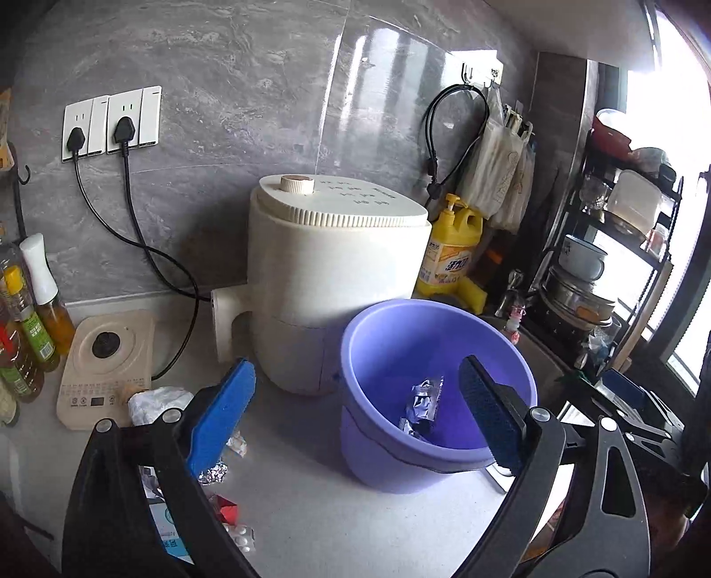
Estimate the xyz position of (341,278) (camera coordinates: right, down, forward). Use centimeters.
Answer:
(-1.3, -0.6, 25.8)

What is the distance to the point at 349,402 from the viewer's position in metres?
0.186

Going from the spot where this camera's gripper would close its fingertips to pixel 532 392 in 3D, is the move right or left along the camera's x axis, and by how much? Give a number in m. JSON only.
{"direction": "right", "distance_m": 0.167}

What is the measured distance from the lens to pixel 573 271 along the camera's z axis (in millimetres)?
526

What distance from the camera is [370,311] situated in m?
0.273

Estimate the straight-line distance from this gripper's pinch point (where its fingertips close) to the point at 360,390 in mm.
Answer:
70

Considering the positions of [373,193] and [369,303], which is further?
[373,193]

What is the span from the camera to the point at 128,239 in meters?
0.321

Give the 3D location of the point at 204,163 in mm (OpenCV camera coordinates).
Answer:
(-223, -179, 332)

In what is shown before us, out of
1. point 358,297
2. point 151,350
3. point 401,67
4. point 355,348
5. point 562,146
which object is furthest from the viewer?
point 562,146

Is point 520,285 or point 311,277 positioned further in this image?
point 520,285

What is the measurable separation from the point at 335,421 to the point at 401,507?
0.146 metres

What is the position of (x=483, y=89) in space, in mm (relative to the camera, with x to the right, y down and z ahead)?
(296, -452, 460)

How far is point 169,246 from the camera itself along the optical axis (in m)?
0.368

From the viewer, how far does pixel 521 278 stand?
0.571 meters

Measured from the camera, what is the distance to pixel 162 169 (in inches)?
11.86

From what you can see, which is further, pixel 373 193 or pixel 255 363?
pixel 255 363

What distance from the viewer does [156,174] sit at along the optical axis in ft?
0.984

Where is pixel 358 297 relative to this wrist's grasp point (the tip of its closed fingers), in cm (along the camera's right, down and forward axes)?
(0.4, -2.3, 14.7)

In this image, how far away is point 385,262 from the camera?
273mm

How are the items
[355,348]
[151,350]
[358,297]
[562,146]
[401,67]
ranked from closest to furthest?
[355,348]
[358,297]
[151,350]
[401,67]
[562,146]

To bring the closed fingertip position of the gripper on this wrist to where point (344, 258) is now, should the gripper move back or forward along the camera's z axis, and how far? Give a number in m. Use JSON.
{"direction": "forward", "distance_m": 0.118}

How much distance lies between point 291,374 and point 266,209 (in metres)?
0.198

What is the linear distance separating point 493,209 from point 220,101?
0.586 meters

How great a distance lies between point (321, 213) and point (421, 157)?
0.379m

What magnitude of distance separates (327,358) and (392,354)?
79mm

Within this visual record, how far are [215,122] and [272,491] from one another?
0.480 m
